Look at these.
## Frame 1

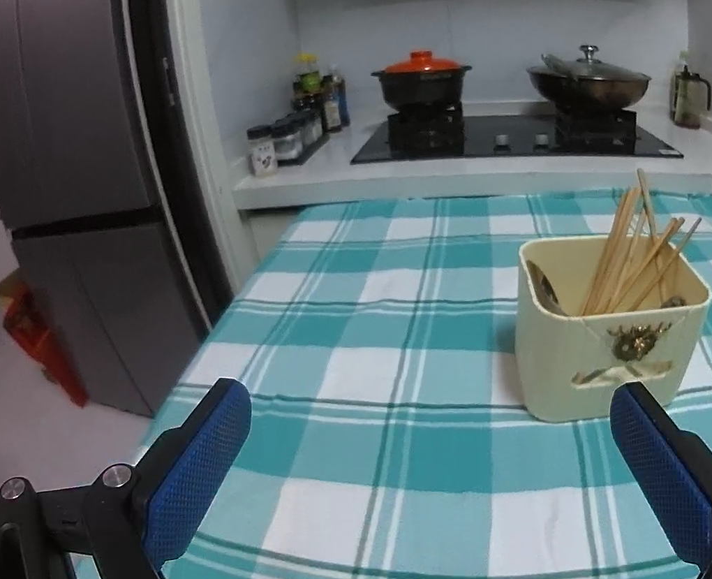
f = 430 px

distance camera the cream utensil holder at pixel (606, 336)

Maybe 286 mm.

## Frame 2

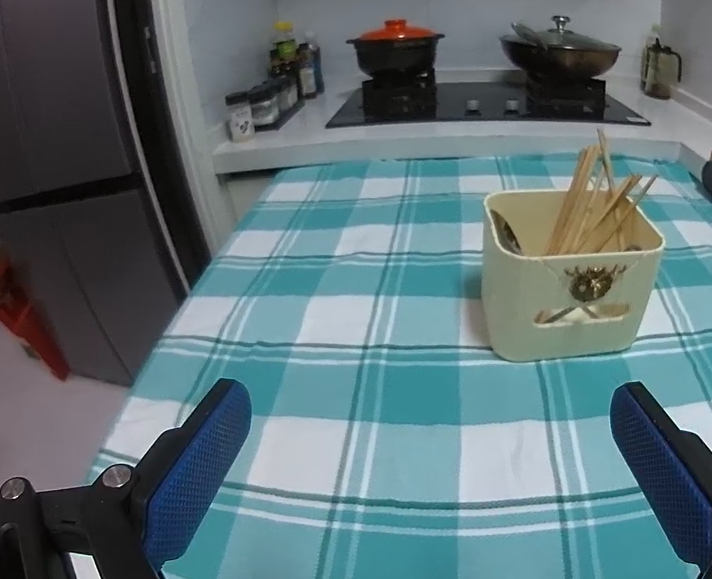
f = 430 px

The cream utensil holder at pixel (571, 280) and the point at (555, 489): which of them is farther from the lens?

Farther: the cream utensil holder at pixel (571, 280)

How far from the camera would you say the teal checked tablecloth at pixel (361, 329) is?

The camera is 468 mm from the teal checked tablecloth at pixel (361, 329).

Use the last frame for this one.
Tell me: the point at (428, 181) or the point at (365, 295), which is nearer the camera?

The nearer one is the point at (365, 295).

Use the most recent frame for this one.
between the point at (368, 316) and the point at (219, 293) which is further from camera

the point at (219, 293)

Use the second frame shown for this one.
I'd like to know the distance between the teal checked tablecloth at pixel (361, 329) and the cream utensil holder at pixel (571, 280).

~228 mm

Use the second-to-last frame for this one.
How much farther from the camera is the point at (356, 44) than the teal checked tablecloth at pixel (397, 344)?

Roughly 697 mm farther from the camera.

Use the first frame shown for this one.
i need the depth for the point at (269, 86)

1025 mm from the camera.

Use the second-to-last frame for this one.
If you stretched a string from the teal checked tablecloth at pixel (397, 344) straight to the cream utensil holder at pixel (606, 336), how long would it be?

About 243 mm, straight-line.

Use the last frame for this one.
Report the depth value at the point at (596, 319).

The point at (596, 319) sits about 354 mm away.

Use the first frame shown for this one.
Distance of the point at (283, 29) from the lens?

It's 1073 mm away.

